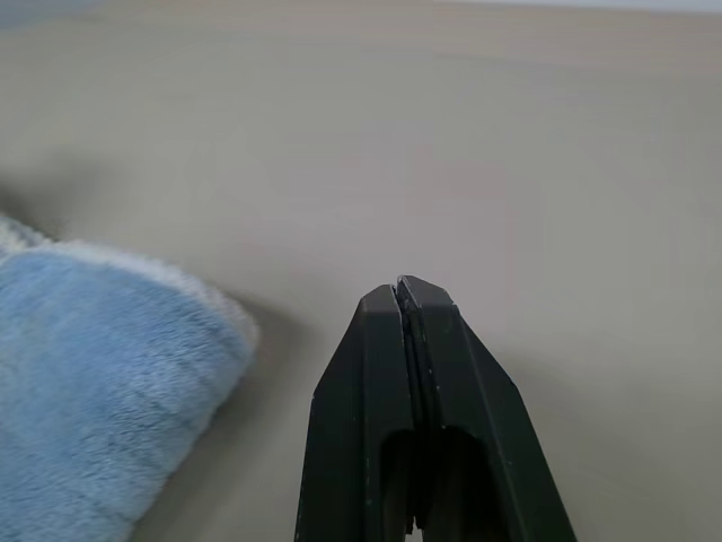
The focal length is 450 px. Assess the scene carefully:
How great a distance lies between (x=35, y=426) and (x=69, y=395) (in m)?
0.012

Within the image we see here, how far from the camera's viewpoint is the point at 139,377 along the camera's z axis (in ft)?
0.398

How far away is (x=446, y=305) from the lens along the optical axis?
0.251 feet

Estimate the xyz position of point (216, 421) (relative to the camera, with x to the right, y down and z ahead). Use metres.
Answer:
(-0.040, 0.043, 0.128)

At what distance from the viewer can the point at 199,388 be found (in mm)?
124

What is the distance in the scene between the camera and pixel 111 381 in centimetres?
12.2

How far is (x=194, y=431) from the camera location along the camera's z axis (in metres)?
0.126

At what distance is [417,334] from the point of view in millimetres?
72

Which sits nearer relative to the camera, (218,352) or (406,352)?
(406,352)

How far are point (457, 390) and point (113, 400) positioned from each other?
0.331 ft

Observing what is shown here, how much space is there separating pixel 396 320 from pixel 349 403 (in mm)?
18

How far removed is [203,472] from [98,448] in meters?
0.028

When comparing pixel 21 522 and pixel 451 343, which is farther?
pixel 21 522

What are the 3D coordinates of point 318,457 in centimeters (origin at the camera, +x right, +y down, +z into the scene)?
(-0.5, 2.4, 5.7)

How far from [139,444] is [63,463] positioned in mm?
20

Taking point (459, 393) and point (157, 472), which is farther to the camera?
point (157, 472)

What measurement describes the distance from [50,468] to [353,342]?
100mm

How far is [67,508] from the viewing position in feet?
0.370

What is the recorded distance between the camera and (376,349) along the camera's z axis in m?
0.069

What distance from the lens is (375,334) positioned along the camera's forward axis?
0.234 feet

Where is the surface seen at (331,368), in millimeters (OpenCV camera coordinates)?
(-4, 15, 69)
